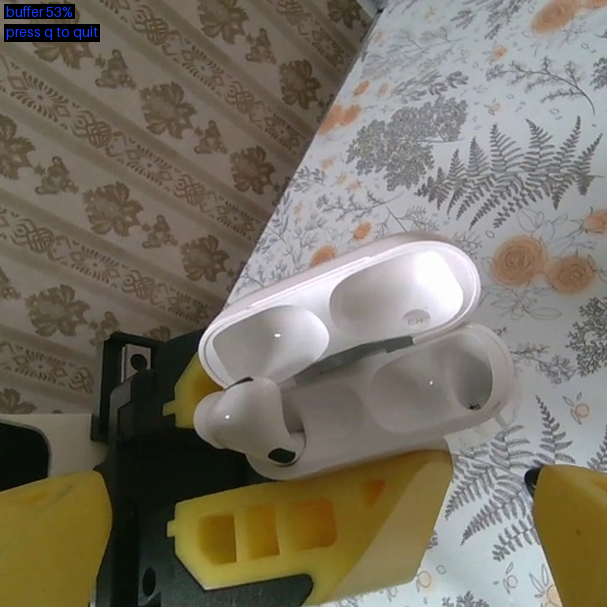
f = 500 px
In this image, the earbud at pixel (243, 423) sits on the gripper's left.
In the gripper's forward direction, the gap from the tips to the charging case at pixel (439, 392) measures 1.3 cm.
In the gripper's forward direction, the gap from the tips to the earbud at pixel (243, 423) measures 1.0 cm.
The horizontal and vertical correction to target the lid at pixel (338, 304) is 0.3 cm right and 3.0 cm up.
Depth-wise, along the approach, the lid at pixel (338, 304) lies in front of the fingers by 1.9 cm.
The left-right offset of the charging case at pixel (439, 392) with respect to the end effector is 2.4 cm right.
